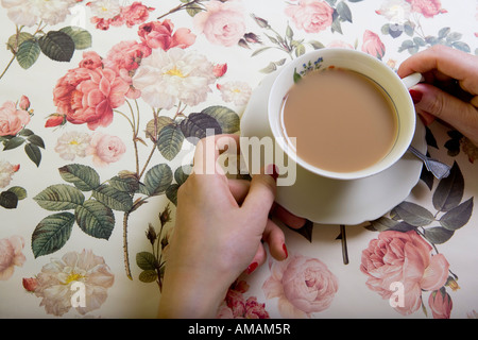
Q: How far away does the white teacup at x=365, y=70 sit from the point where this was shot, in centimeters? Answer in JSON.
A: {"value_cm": 34.0}
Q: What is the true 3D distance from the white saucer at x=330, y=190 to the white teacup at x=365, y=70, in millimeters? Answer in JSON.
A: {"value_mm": 92}
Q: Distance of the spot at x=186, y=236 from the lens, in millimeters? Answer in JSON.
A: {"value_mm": 326}
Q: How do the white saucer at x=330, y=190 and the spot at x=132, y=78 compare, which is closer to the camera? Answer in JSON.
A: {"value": "white saucer at x=330, y=190"}
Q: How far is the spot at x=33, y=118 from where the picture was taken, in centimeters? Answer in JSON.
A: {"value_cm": 37.5}
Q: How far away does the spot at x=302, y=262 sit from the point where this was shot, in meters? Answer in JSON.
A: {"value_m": 0.355}
